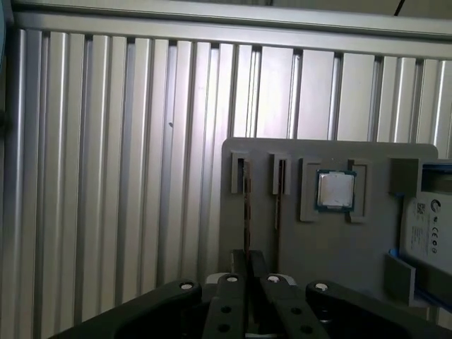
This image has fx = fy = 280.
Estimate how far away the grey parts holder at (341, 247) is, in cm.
26.6
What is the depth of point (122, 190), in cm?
26.6
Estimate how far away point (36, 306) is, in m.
0.271
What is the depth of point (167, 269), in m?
0.270
